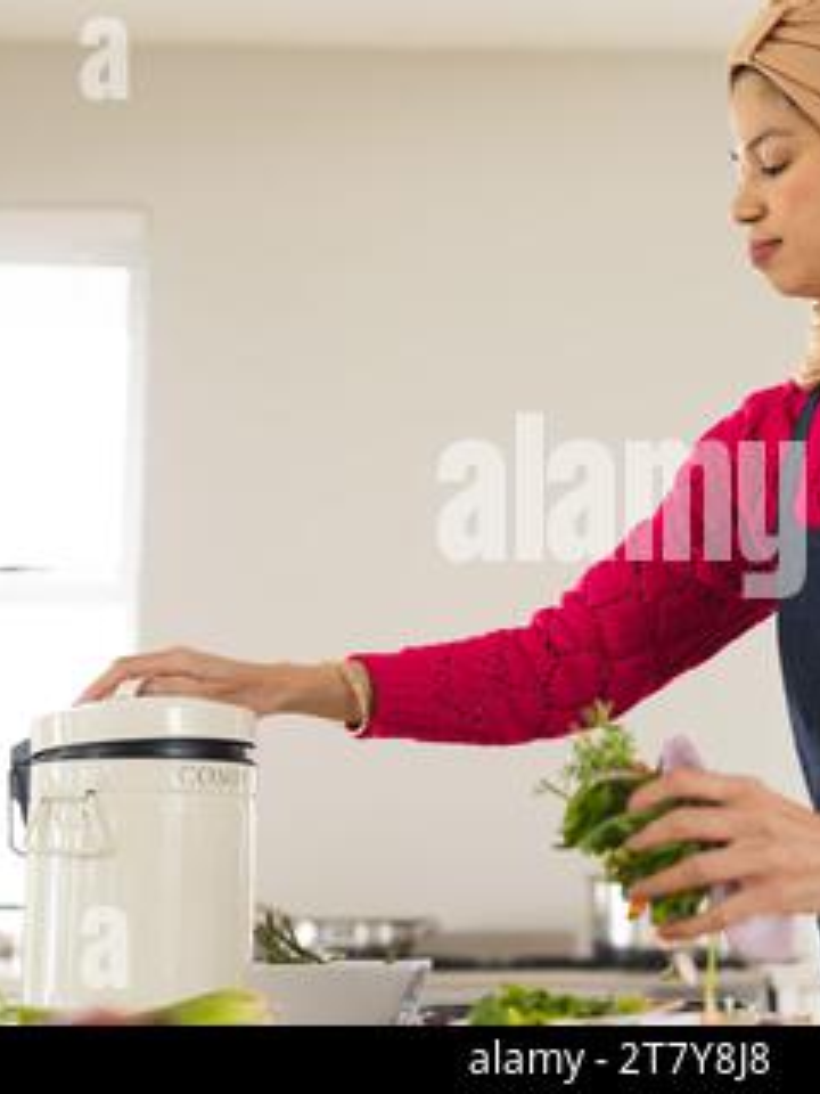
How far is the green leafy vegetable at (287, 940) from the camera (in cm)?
120.3
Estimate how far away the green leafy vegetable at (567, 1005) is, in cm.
93.0
